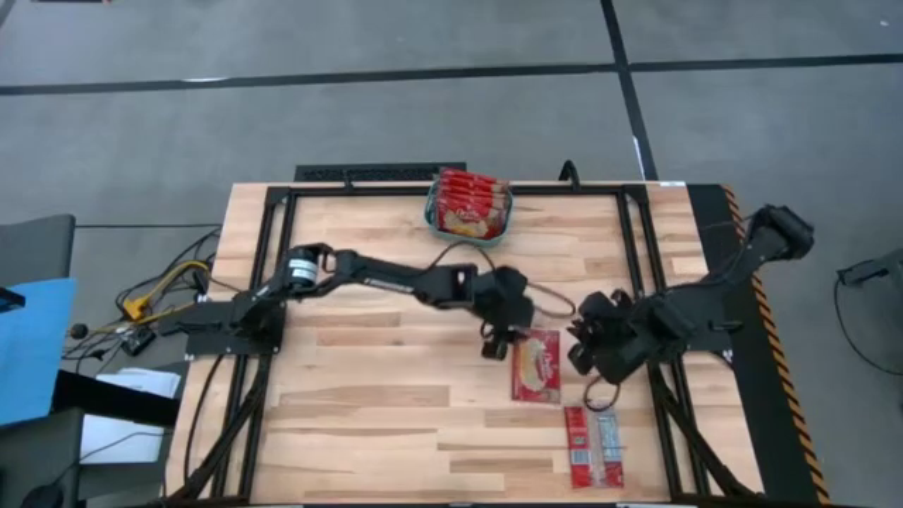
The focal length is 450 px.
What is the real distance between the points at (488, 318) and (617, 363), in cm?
25.7
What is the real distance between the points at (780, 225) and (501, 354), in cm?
51.9
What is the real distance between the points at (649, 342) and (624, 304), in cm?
15.7
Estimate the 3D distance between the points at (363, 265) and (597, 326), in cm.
41.9
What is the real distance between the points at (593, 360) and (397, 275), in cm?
38.5
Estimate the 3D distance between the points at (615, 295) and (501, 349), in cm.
24.0
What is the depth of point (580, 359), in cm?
79.7
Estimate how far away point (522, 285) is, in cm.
91.0
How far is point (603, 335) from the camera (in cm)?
80.0
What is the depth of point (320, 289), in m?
0.719
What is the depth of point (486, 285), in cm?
79.1
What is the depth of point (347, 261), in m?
0.720
